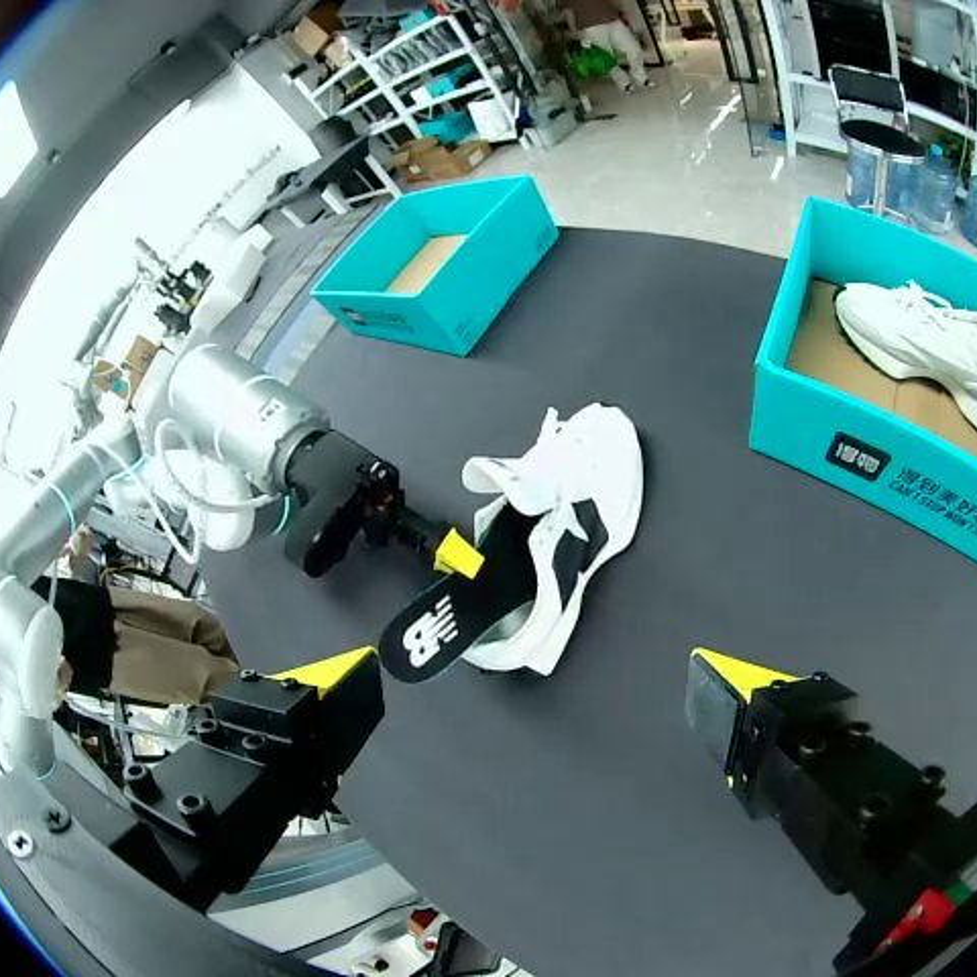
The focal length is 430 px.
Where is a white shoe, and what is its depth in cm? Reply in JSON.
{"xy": [579, 479], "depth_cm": 38.8}
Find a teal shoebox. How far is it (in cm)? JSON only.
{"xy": [892, 442], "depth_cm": 24.9}
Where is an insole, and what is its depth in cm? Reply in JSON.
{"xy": [438, 625], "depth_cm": 32.4}
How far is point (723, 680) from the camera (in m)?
0.092
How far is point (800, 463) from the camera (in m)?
0.369
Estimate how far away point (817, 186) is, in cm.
141.8
